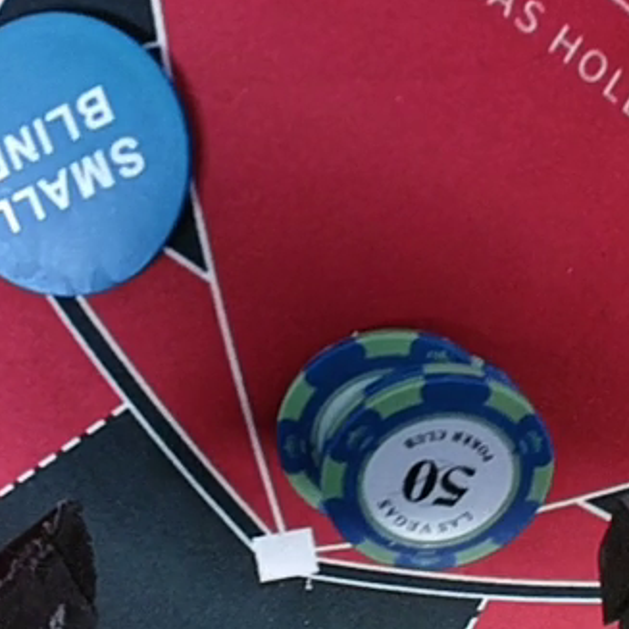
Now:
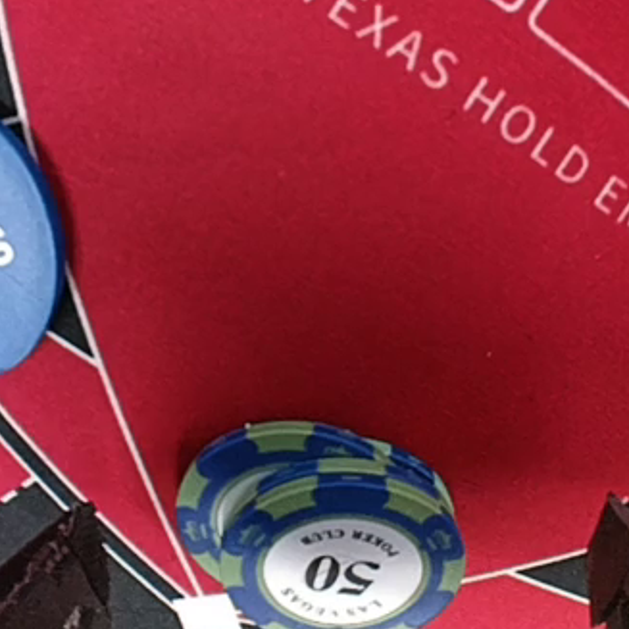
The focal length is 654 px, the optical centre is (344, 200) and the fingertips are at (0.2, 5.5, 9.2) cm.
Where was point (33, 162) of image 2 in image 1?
[170, 82]
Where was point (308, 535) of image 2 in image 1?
[412, 437]
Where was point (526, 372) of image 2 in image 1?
[600, 289]
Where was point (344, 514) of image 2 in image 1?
[447, 412]
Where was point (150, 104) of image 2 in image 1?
[285, 35]
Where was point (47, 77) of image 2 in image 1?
[189, 8]
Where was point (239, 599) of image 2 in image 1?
[336, 514]
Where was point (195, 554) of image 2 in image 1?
[290, 475]
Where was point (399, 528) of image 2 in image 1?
[496, 428]
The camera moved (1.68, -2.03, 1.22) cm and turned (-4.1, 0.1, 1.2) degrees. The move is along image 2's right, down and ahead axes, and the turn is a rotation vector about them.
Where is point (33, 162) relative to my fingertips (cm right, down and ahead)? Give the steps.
Same point in image 1: (170, 82)
Lens distortion: too large to triangulate
Depth by eye ~ 8.9 cm
Right of the camera ~ -4.6 cm
Down from the camera ~ -0.6 cm
Offset = (right, down, depth) - fingertips = (-4.6, -0.6, 8.9) - (0.2, 5.5, 9.2) = (-4.8, -6.1, -0.3) cm
Is that point where the fingertips would close? no
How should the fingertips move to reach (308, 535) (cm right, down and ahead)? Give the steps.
Same point in image 1: (412, 437)
Lens distortion: too large to triangulate
Depth by eye ~ 9.0 cm
Right of the camera ~ -0.5 cm
Down from the camera ~ 5.1 cm
Offset = (right, down, depth) - fingertips = (-0.5, 5.1, 9.0) - (0.2, 5.5, 9.2) = (-0.7, -0.4, -0.2) cm
Is that point where the fingertips would close? yes
